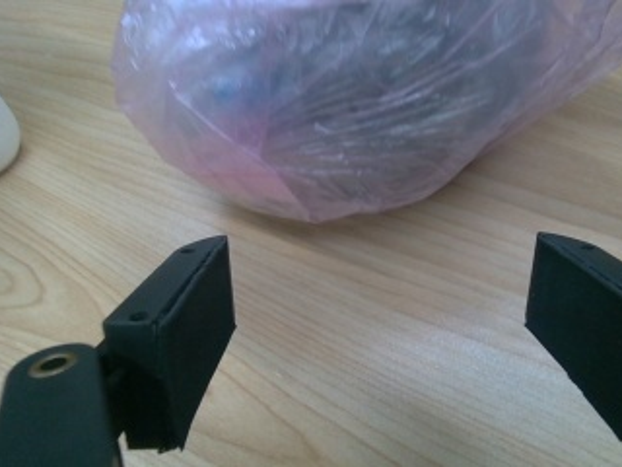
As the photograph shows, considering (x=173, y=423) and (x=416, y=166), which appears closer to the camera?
(x=173, y=423)

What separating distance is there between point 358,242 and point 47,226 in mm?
130

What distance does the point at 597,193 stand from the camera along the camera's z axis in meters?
0.17

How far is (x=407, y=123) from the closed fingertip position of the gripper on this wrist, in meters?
0.04

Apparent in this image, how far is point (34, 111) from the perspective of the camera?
23.1cm

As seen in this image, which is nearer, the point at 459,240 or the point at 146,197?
the point at 459,240

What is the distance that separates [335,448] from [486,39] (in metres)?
0.13

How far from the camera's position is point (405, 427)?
12.6 centimetres

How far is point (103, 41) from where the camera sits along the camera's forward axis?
268 mm

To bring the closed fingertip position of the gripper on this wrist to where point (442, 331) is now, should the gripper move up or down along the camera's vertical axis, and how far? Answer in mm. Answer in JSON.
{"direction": "down", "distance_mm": 27}

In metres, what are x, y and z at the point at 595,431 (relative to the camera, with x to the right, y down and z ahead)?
(0.085, 0.059, 0.119)

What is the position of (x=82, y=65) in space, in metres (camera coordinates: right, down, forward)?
(-0.131, -0.097, 0.254)

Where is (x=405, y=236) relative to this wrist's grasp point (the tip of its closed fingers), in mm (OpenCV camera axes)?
(19, -5, 54)

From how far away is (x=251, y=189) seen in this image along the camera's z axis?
14.0 cm

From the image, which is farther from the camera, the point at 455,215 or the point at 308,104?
the point at 455,215

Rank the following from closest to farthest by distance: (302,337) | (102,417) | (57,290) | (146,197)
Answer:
(102,417) → (302,337) → (57,290) → (146,197)

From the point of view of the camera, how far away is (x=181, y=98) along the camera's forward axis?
0.427ft

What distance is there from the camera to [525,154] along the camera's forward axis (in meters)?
0.18

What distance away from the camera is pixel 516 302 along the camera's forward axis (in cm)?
14.4

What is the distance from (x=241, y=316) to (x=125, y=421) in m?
0.08

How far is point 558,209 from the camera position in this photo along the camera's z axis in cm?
16.6

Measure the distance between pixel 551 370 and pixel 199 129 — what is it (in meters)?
0.14

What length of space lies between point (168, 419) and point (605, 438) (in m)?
0.12

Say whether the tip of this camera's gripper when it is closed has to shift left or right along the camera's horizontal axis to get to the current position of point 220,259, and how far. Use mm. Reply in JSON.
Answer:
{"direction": "left", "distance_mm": 37}

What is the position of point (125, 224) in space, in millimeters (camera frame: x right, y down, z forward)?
(-76, -4, 181)

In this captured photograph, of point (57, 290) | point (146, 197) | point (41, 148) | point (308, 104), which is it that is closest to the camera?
point (308, 104)

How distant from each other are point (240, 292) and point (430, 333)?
70 mm
